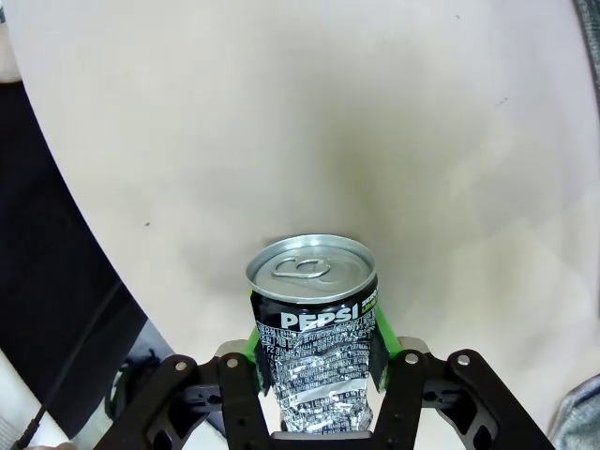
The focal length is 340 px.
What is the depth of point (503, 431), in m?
0.067
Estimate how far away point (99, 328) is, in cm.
24.6
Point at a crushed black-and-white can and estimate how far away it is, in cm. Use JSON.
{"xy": [314, 300], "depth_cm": 11.2}
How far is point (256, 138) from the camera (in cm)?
13.6
